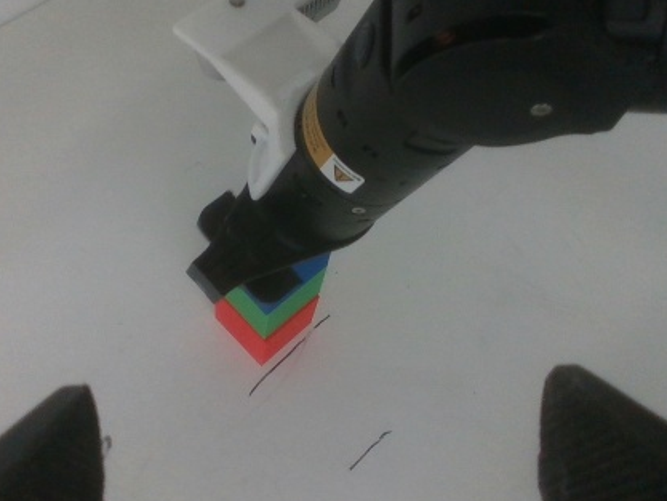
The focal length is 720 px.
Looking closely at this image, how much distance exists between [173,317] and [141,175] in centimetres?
13.4

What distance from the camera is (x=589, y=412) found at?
4.03 inches

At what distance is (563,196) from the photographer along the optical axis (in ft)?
2.034

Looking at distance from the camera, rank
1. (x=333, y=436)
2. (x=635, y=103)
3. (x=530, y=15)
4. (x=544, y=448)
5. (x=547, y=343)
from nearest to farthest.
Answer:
(x=544, y=448), (x=530, y=15), (x=635, y=103), (x=333, y=436), (x=547, y=343)

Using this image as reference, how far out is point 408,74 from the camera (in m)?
0.192

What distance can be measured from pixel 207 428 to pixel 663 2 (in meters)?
0.396

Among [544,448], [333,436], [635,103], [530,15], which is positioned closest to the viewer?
[544,448]

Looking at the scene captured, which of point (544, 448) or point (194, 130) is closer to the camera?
point (544, 448)

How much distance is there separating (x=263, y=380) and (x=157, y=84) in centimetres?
29.0

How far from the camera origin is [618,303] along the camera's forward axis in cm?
57.5

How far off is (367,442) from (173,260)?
0.200 m

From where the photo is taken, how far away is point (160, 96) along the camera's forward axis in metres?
0.630

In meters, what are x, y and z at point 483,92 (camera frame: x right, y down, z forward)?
(0.039, -0.042, 0.193)

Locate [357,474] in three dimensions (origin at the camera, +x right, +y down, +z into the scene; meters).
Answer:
(0.016, 0.150, 0.489)

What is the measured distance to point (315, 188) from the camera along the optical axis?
267 millimetres

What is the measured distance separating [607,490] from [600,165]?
0.585 m

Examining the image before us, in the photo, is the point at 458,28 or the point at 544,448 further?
the point at 458,28

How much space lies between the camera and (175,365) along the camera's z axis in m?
0.511

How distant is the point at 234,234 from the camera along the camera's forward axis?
1.046 feet

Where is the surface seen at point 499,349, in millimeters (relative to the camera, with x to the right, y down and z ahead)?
(123, 74, 545)

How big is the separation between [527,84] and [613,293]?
1.414 ft

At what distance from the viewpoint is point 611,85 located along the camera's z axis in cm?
19.2
